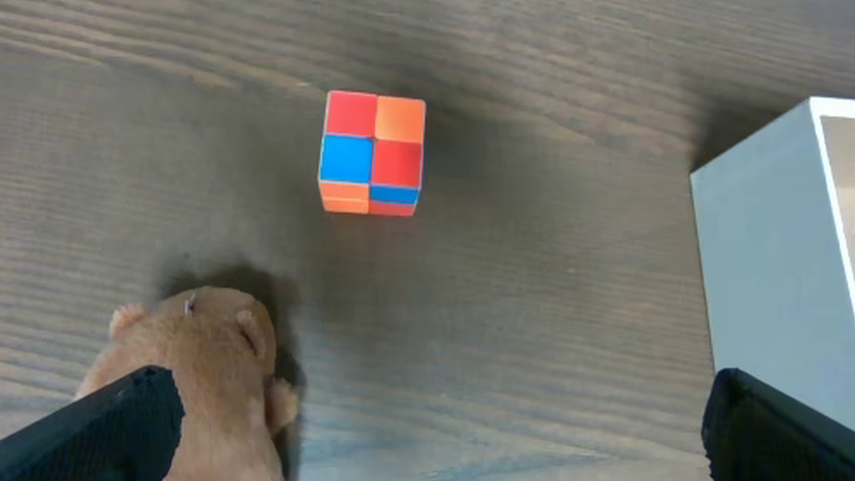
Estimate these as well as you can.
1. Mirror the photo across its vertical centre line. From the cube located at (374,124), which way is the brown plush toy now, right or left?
right
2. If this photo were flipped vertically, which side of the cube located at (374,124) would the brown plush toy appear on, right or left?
left
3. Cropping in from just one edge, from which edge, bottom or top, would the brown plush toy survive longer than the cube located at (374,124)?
top
